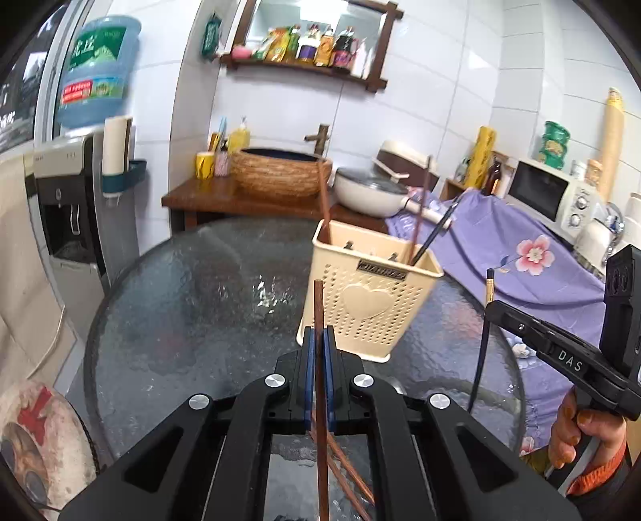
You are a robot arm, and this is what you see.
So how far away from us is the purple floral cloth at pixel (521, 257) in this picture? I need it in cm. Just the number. 66.6
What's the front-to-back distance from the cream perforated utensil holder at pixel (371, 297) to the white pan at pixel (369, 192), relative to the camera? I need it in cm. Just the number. 51.1
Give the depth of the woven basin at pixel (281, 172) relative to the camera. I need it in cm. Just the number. 72.4
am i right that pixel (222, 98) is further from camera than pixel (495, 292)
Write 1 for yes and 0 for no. 1
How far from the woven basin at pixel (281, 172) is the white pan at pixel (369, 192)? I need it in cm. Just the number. 29.3
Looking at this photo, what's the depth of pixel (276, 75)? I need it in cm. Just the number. 85.7
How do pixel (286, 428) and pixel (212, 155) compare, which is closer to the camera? pixel (286, 428)
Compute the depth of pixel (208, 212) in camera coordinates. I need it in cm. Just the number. 78.6
